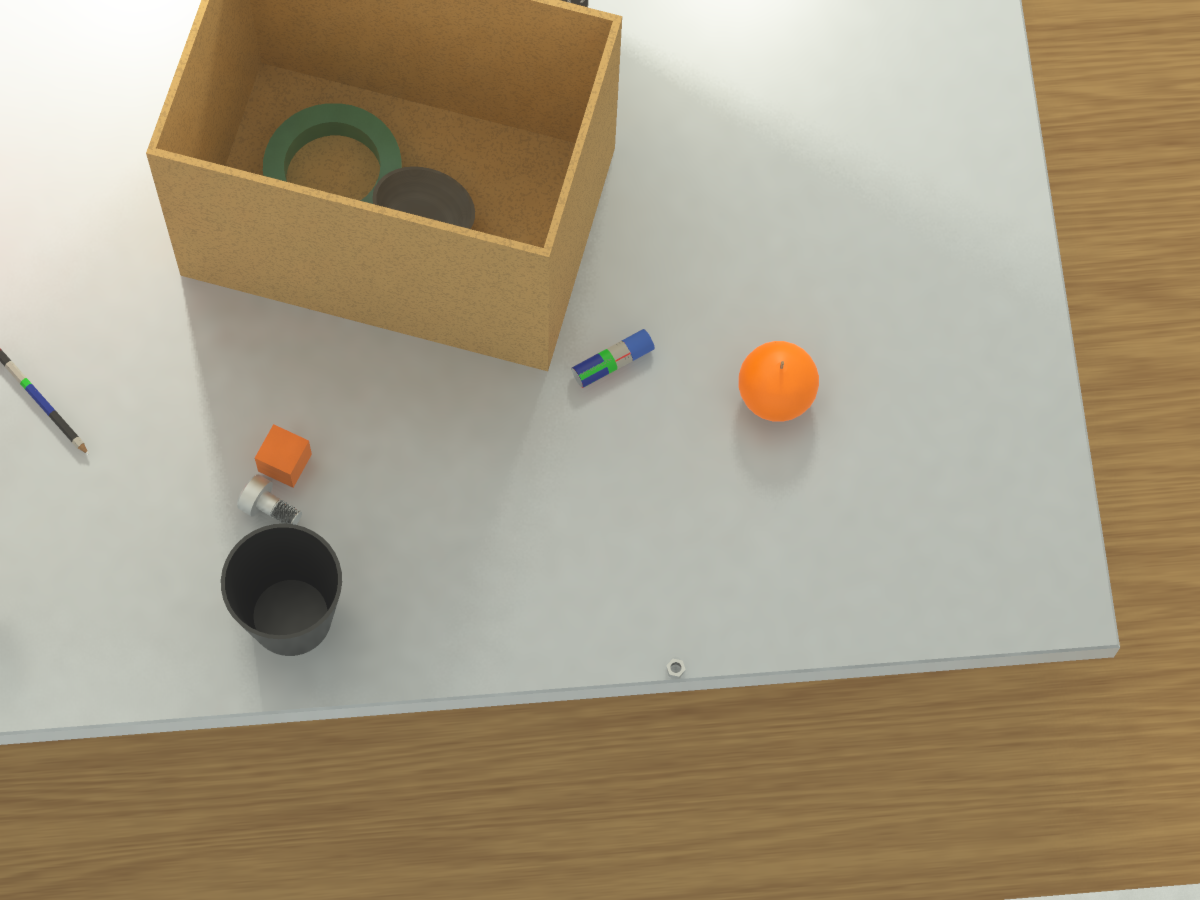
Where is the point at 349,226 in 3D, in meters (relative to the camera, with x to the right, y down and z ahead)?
(-0.182, -0.162, 2.151)

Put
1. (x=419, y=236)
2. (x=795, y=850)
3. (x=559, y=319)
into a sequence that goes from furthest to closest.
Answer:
(x=795, y=850)
(x=559, y=319)
(x=419, y=236)

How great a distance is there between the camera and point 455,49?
2281 millimetres

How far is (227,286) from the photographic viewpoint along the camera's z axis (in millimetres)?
2328

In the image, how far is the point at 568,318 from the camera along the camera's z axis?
2.327 m

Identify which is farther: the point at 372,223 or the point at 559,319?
the point at 559,319

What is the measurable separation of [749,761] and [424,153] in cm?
77.2

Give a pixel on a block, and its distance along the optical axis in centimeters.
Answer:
(283,455), 225.1 centimeters

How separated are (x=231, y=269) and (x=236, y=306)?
4.3cm

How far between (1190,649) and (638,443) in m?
0.838

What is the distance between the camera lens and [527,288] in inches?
85.39

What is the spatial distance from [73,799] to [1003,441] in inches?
40.35

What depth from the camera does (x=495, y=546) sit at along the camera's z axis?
89.04 inches

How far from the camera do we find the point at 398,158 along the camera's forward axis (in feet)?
7.685

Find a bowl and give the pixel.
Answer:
(425,195)

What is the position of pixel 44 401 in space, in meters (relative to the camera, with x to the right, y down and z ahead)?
(-0.428, -0.037, 2.288)

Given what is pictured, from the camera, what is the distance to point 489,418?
2.297 meters

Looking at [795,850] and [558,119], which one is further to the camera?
[795,850]

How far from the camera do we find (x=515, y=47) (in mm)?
2252
